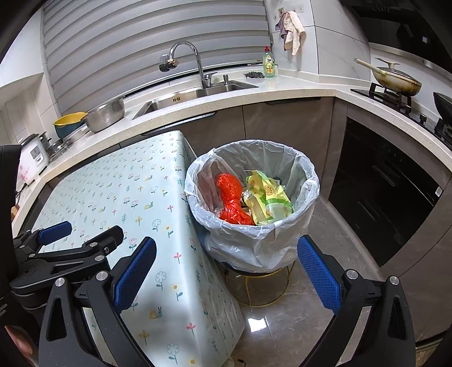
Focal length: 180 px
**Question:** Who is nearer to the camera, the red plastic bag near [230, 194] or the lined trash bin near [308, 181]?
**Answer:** lined trash bin

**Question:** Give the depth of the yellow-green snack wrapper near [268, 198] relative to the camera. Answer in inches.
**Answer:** 11.9

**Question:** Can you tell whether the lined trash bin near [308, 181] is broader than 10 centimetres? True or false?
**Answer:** true

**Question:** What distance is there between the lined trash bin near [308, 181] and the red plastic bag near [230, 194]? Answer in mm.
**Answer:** 171

